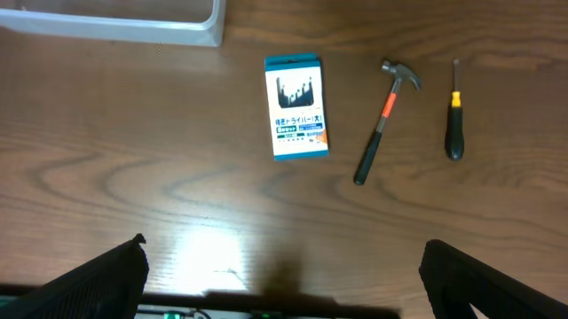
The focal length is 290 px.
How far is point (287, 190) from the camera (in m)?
0.423
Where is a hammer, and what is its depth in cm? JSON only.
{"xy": [403, 73], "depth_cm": 41.8}
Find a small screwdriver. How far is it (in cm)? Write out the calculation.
Position in the image: (454, 132)
Edges: (454, 59), (454, 159)
Apparent size = 159 - 59 = 100 px
Actual size: about 15.0 cm
Distance from the camera = focal length * actual size / apparent size = 290 * 15.0 / 100 = 43.5 cm
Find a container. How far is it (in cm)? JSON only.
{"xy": [90, 22], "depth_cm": 33.1}
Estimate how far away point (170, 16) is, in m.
0.412
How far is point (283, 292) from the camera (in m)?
0.426
